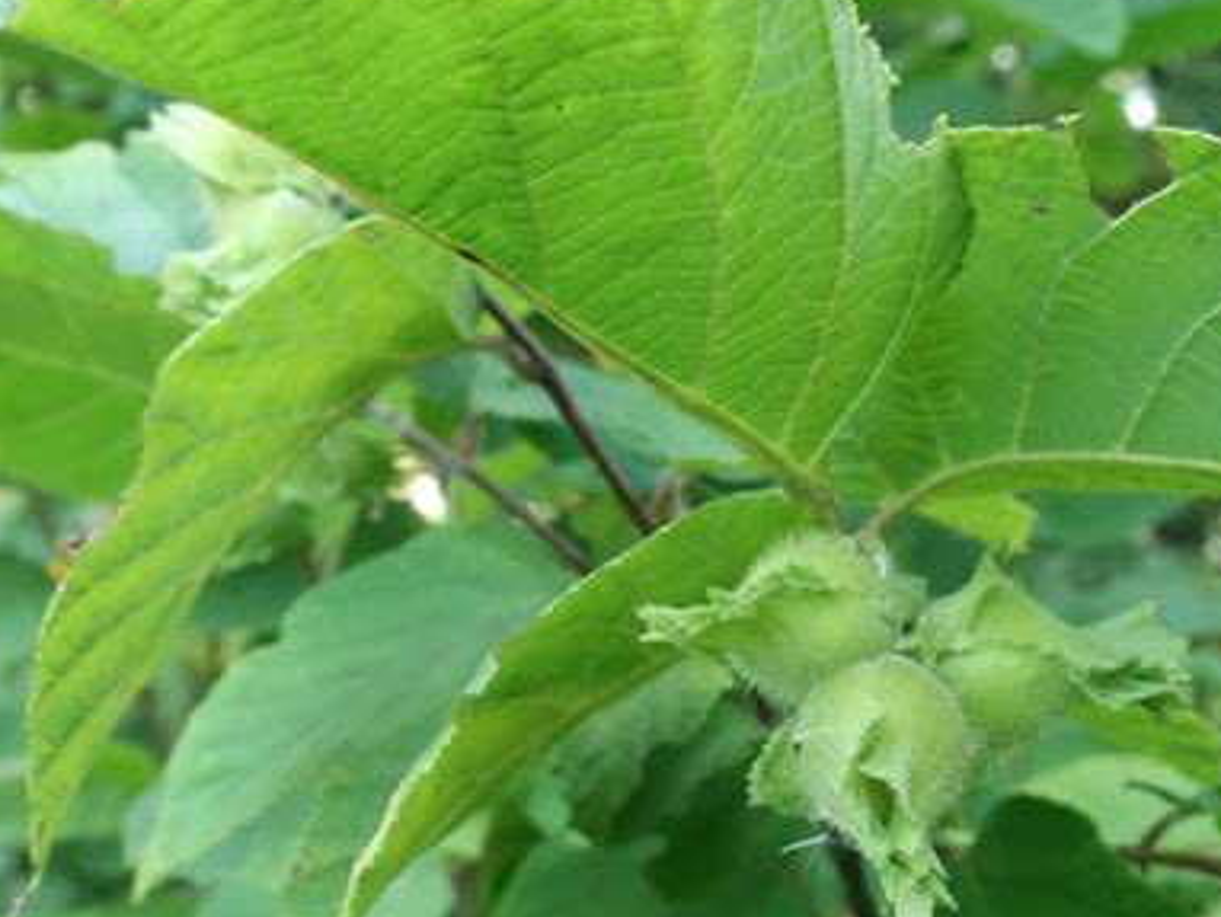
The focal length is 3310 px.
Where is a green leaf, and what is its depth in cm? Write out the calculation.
Pixel: (222, 471)
Endpoints: (36, 854), (388, 228)
Span in pixels = √((388 − 36)² + (854 − 228)²) = 718 px
Real span ≈ 7.8 cm
Distance from the camera = focal length × real span / span in pixels = 3310 × 7.8 / 718 = 36.0 cm
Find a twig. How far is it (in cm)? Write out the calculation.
Pixel: (567, 407)
Endpoints: (484, 289), (653, 528)
Span in pixels = √((653 − 484)² + (528 − 289)²) = 293 px
Real span ≈ 3.7 cm
Distance from the camera = focal length × real span / span in pixels = 3310 × 3.7 / 293 = 41.8 cm
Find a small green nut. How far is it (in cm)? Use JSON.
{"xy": [877, 774], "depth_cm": 33.9}
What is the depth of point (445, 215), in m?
0.338
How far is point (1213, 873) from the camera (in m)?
0.444
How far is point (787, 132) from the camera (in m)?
0.333
